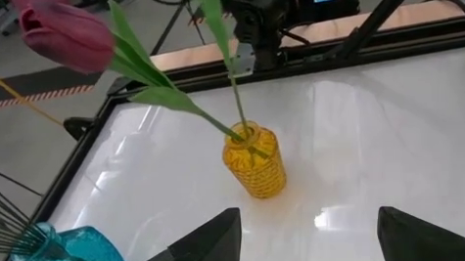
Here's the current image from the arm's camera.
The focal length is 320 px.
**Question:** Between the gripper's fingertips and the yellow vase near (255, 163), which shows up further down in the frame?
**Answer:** the gripper's fingertips

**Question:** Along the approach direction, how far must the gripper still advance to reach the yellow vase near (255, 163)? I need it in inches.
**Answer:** 10.6in

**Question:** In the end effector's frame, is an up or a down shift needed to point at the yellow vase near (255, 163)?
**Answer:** down

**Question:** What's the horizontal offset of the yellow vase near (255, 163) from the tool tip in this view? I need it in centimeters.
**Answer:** left by 4.0cm

